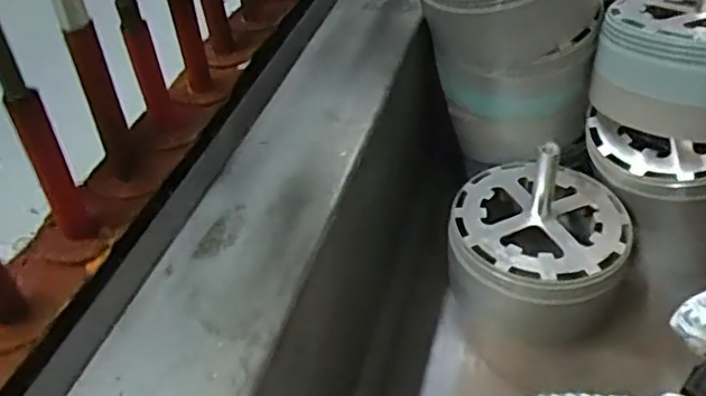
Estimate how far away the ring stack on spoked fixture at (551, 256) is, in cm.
50.1
